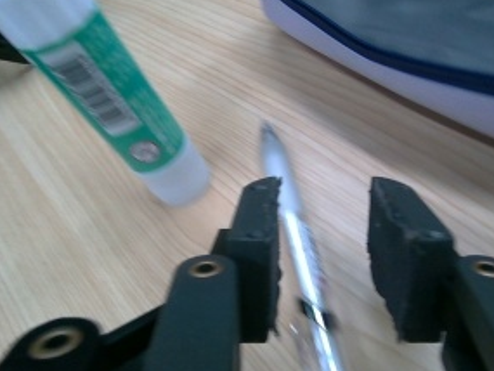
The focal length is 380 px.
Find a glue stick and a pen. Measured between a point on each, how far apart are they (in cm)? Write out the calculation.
Glue stick: pixel (87, 82), depth ≈ 10.8 cm
Pen: pixel (295, 226), depth ≈ 14.1 cm
Gap in the image plane ≈ 7.5 cm
Depth gap = 14.1 - 10.8 = 3.3 cm
Total distance = √(gap in the image plane² + depth gap²) = √(7.5² + 3.3²) = 8.2 cm
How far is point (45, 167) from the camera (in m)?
0.20
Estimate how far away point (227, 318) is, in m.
0.06
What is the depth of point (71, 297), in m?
0.15
